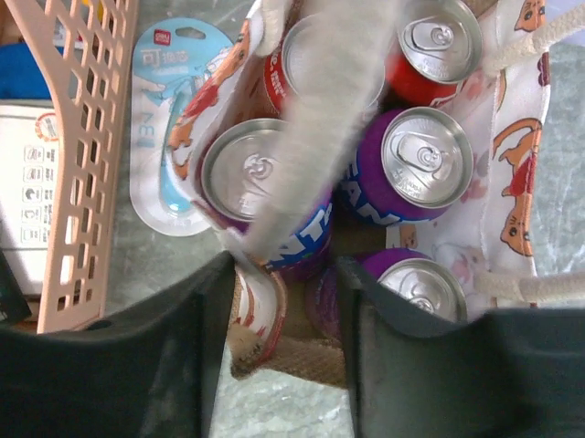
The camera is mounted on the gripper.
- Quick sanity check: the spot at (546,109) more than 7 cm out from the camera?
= Yep.
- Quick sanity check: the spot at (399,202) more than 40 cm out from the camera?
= Nope.
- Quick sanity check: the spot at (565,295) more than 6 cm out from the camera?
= Yep.
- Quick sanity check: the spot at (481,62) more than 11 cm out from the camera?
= Yep.
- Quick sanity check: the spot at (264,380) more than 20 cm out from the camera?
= Yep.
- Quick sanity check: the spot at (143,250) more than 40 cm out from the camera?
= Nope.
